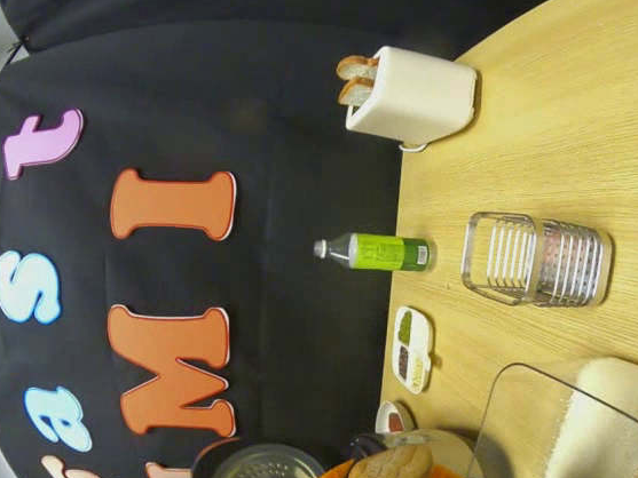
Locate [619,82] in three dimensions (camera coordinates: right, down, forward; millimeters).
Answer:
(257, -184, 224)

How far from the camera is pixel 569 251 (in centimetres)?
23.2

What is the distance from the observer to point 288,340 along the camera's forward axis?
83.3 cm

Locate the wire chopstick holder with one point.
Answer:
(536, 259)

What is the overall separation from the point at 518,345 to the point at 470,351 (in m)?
0.112

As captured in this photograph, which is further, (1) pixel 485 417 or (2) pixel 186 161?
(2) pixel 186 161

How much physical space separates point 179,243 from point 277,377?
1.418 ft

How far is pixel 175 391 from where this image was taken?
2.602 ft

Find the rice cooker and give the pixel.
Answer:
(434, 445)

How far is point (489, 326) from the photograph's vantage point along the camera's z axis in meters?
0.420

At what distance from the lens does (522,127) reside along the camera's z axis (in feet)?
1.251

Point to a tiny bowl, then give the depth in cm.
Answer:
(393, 417), 68.9 cm

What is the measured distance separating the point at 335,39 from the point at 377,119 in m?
0.463

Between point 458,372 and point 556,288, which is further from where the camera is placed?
point 458,372

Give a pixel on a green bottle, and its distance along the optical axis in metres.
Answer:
(378, 253), 0.579 metres

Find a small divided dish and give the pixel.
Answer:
(412,349)

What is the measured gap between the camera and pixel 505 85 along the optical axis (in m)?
0.412

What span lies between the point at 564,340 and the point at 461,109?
372 millimetres

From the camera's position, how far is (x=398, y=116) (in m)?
0.491

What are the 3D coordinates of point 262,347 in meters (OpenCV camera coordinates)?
(-0.139, 0.283, 0.825)

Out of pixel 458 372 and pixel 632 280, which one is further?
pixel 458 372

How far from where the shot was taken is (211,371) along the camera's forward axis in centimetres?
80.9
